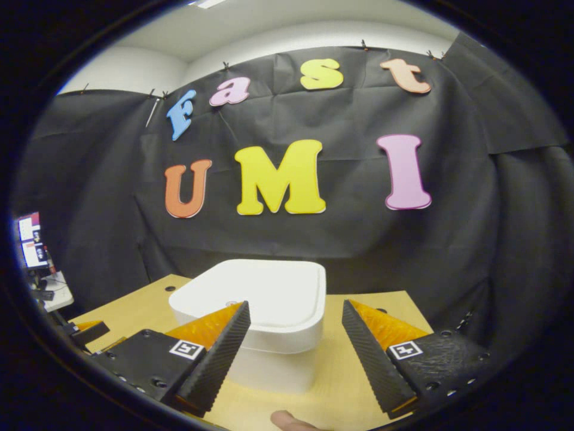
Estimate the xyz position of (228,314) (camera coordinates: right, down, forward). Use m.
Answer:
(-0.044, 0.082, 0.118)

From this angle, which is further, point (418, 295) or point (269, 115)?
point (269, 115)

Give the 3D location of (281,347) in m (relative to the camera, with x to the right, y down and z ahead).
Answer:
(-0.009, 0.156, 0.154)

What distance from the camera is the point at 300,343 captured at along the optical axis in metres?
0.153

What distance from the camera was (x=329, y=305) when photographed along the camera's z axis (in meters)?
0.599

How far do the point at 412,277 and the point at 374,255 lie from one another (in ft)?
0.643

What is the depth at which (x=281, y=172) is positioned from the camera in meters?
0.695

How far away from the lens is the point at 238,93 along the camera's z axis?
749 millimetres

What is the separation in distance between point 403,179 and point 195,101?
1137mm

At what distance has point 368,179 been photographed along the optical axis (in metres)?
0.597

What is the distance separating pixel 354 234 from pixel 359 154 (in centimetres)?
32.4

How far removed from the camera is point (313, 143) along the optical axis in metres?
0.656

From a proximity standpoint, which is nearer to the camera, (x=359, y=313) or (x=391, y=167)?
(x=359, y=313)

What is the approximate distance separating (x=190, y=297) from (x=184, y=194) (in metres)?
0.745

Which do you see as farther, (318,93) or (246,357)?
(318,93)

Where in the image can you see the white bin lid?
(260, 293)

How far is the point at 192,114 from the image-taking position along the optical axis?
2.680 feet

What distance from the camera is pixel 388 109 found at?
0.549m
